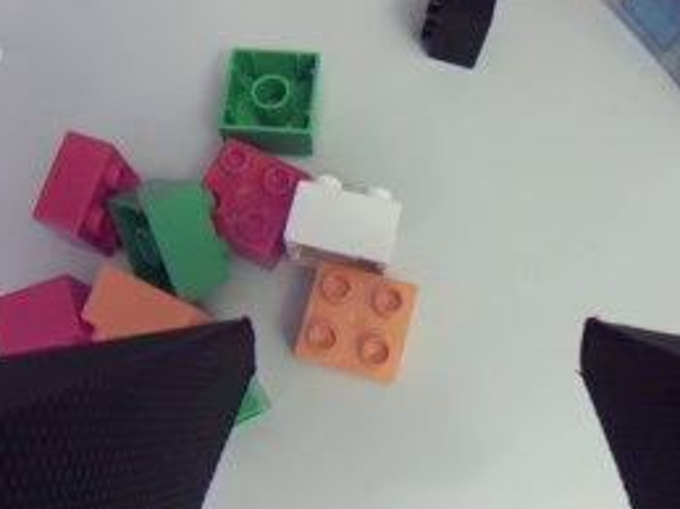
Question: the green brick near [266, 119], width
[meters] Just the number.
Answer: 0.032

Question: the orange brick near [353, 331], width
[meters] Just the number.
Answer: 0.032

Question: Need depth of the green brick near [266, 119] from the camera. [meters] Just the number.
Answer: 0.200

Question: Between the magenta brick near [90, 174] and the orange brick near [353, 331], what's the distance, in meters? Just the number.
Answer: 0.096

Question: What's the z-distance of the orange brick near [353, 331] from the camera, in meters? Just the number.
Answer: 0.173

